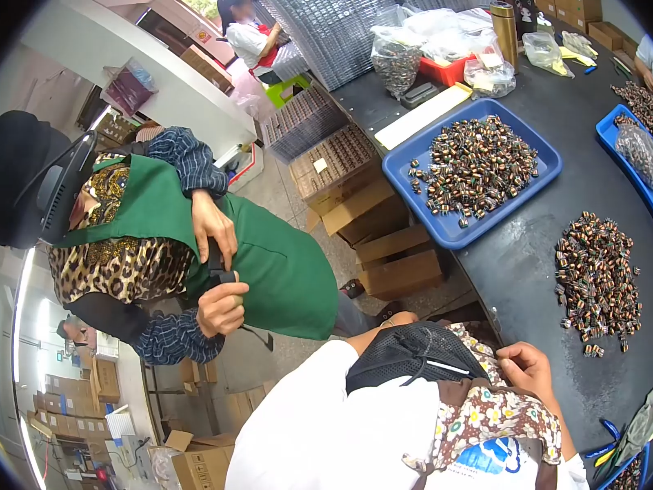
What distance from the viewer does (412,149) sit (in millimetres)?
491

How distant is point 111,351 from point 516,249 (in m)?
2.26

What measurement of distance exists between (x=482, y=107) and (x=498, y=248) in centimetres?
33.1

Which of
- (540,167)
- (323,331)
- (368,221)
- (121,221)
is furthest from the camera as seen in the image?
(368,221)

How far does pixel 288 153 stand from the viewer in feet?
3.32

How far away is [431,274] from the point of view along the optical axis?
2.771 ft

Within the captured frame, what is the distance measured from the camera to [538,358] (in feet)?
0.74

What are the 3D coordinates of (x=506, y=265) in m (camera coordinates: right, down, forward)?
(0.309, 0.031, 0.348)

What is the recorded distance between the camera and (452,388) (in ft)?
0.68

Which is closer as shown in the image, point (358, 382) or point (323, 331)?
point (358, 382)

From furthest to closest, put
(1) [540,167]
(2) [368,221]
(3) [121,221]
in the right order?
(2) [368,221] → (1) [540,167] → (3) [121,221]

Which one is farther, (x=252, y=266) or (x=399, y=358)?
(x=252, y=266)

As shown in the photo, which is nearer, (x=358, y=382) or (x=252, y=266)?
(x=358, y=382)

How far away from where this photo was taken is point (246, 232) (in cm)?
45.9

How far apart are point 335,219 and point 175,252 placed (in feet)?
2.24

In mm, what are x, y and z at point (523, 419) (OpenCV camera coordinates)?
(182, 160, 133)

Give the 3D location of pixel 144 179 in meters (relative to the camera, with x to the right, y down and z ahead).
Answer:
(-0.307, -0.113, 0.331)

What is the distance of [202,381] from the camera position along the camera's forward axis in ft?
4.39

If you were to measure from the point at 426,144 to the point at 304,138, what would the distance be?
620mm

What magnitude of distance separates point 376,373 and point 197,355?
11.36 inches

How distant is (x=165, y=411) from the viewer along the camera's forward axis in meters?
1.58

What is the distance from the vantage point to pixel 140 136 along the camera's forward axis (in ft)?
5.48

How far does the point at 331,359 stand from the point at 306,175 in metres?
0.72
